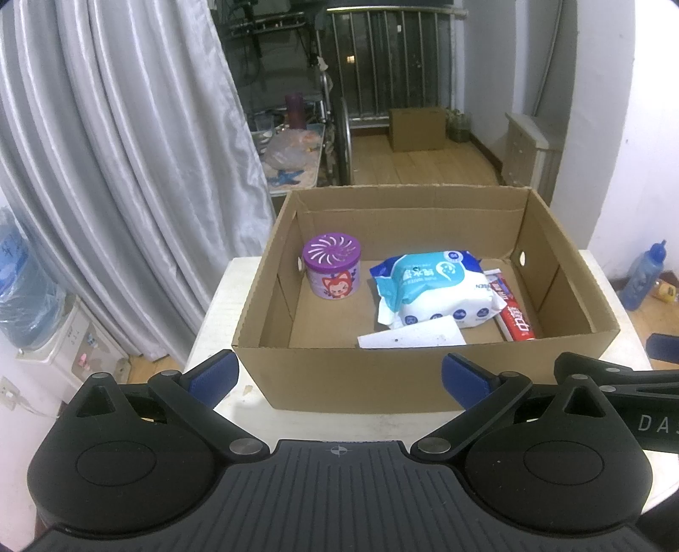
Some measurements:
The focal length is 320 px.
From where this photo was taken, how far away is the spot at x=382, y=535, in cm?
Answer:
About 3.6 centimeters
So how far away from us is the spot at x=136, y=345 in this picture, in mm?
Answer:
About 918 millimeters
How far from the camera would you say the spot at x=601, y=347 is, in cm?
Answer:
About 19.2 centimeters
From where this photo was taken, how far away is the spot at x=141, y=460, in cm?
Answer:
About 4.5 centimeters
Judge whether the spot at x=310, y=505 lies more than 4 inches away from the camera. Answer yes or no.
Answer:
No
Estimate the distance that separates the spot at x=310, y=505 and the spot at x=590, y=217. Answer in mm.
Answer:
About 1156 millimeters
